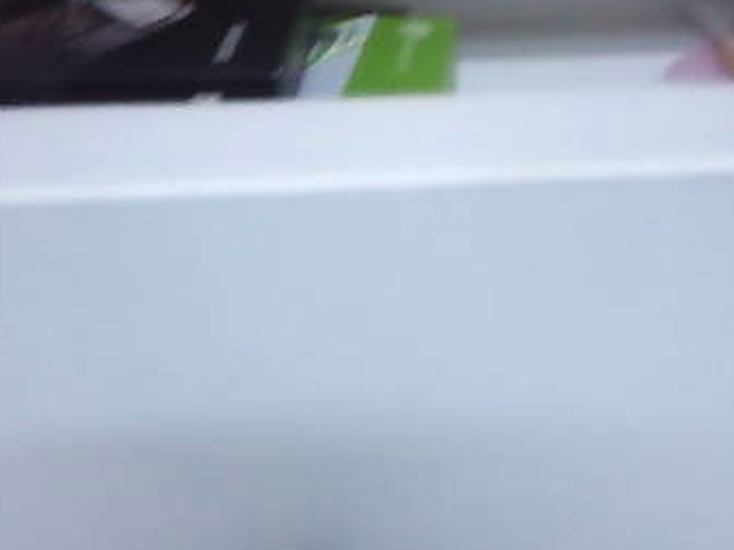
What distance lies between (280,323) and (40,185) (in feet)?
0.074

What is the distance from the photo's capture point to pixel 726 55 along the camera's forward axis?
0.450 m

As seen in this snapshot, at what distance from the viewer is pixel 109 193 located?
79 mm

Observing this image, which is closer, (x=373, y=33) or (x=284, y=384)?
(x=284, y=384)

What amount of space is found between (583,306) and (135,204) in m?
0.039

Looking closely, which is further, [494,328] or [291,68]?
[291,68]

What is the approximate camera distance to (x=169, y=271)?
0.269ft

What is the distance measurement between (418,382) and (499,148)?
0.022 meters

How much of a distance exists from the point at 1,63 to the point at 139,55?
0.035 metres

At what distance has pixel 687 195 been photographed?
8.1 centimetres

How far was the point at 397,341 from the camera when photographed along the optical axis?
8.7 centimetres

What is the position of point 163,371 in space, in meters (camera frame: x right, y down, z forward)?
(-0.018, 0.008, 0.087)

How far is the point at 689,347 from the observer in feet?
0.292

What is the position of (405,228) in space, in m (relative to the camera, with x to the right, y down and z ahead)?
(0.003, -0.004, 0.081)

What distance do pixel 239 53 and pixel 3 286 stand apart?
0.657 feet

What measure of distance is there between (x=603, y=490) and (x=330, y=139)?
0.044 metres

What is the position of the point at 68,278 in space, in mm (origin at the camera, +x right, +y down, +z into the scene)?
(-24, 0, 82)

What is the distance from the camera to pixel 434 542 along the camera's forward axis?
0.329ft

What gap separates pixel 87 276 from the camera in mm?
82

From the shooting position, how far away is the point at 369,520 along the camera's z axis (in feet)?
0.322
